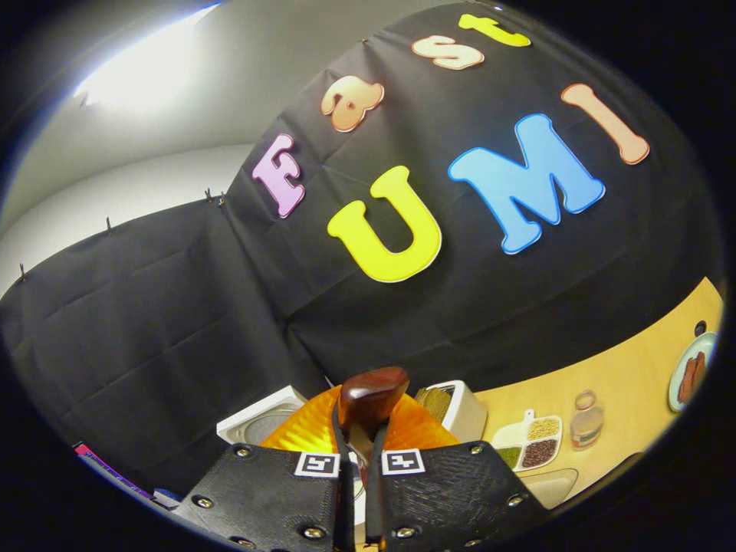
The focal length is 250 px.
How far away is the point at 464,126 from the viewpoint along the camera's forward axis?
1.502ft

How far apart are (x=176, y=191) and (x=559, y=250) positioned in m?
2.322

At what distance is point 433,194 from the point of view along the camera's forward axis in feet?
1.841

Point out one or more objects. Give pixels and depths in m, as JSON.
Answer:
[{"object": "wooden spoon", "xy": [371, 399], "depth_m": 0.084}, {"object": "chopstick holder", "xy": [459, 411], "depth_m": 0.376}]

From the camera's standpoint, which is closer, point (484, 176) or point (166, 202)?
point (484, 176)

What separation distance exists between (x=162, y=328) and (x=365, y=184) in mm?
984

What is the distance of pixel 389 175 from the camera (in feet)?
1.972

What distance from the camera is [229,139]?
1593 mm

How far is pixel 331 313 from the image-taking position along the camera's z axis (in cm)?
83.5

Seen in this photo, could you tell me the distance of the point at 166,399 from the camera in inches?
23.86

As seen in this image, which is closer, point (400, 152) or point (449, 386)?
point (449, 386)

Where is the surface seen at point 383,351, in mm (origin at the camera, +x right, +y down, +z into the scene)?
(54, 282, 779)

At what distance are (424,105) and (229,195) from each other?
87.7 centimetres

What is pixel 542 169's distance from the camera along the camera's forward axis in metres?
0.398

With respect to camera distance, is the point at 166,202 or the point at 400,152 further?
the point at 166,202

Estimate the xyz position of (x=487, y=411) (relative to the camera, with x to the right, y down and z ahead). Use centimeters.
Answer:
(30.2, 37.5, 46.8)

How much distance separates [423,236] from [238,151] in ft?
6.963

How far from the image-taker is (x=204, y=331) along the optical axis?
847 mm
